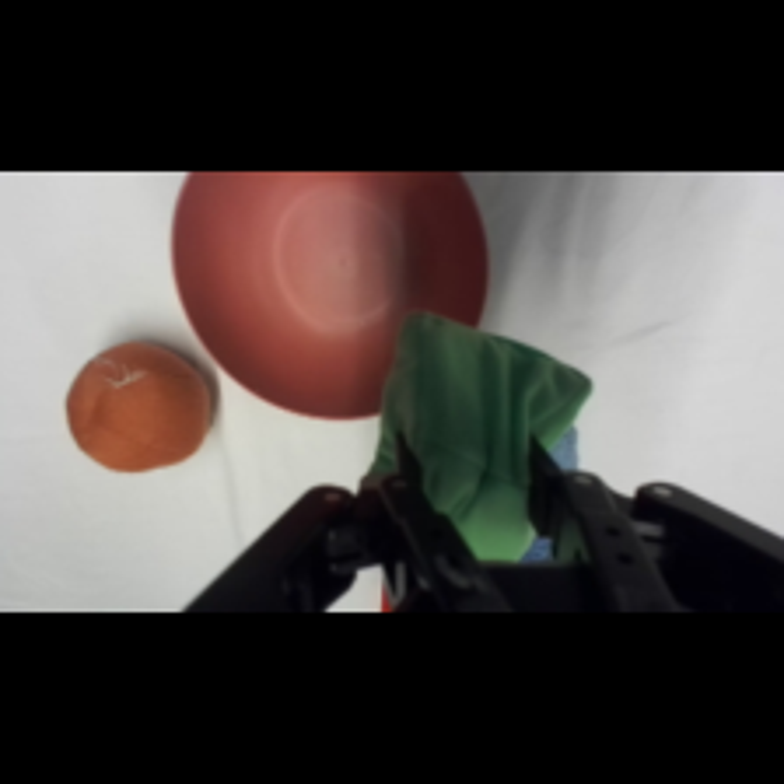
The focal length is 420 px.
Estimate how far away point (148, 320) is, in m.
0.312
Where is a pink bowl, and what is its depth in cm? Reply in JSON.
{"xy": [302, 288], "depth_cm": 29.2}
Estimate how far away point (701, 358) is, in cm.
29.7
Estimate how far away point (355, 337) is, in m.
0.301
